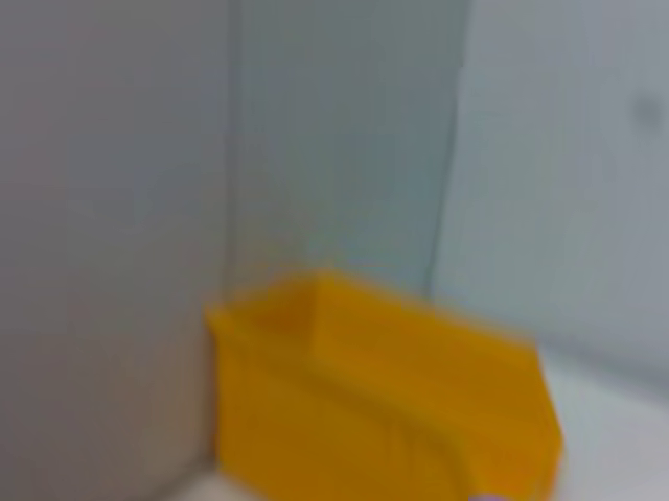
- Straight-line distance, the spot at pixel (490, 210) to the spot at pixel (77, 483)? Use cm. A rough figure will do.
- 55cm
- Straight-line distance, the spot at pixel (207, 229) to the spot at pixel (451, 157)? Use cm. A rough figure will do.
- 42cm
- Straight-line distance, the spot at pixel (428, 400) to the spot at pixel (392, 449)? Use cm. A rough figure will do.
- 13cm
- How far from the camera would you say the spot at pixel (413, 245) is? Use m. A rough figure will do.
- 0.71m
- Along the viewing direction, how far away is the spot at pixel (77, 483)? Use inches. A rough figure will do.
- 14in
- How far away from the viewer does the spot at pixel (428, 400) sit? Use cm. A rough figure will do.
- 50cm
